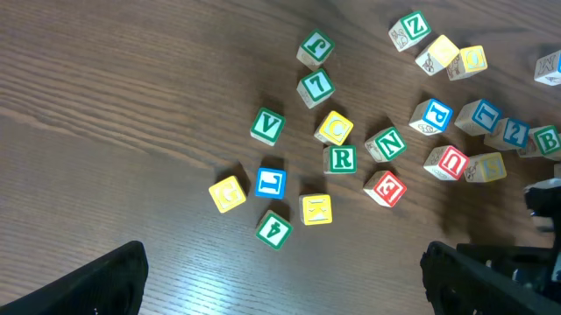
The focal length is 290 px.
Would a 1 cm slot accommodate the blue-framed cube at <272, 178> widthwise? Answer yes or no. no
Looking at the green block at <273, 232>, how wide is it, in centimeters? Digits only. 3.2
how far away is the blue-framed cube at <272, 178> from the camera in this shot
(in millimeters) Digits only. 304
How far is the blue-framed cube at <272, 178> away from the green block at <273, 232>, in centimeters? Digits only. 5.7
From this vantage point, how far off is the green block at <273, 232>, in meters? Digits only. 0.300
